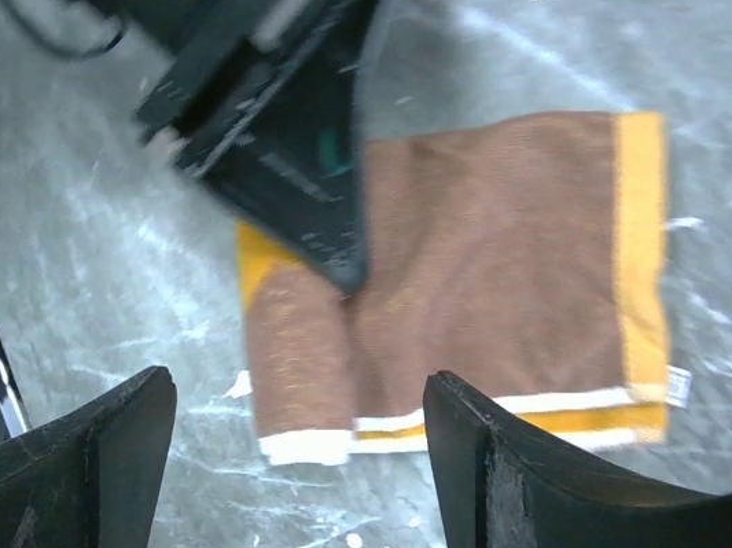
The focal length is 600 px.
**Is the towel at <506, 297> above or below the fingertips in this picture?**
Above

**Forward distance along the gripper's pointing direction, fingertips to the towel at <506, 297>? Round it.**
~0.08 meters

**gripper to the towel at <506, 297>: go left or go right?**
Right

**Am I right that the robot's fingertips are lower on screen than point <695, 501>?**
No

